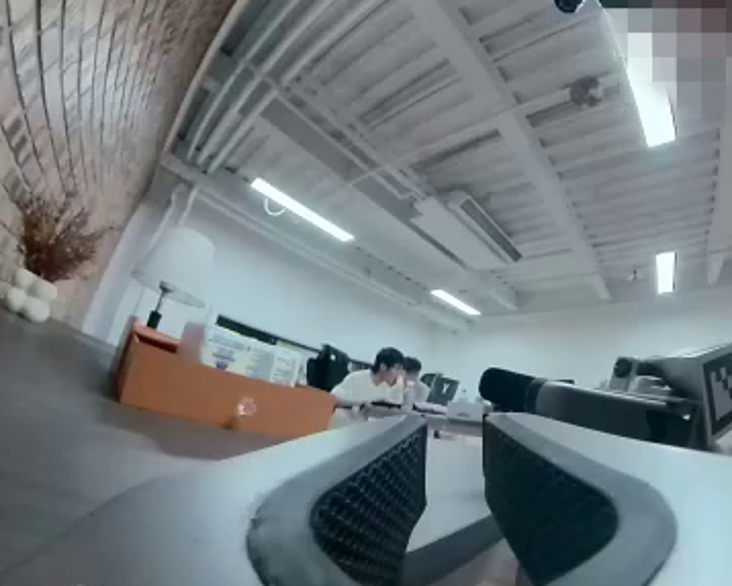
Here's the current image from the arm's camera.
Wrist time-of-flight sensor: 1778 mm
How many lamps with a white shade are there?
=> One
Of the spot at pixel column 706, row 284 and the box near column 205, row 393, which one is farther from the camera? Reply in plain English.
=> Of the box near column 205, row 393 and the spot at pixel column 706, row 284, the one sitting further away is the spot at pixel column 706, row 284.
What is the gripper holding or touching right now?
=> The gripper isn't holding anything between its fingers.
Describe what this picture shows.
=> A gripper with dark textured pads is open in a white-walled room with ceiling strip lights, where a white lamp stands by an orange box-like object and two dark-haired people sit in the background.
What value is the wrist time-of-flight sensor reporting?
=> 1778 mm
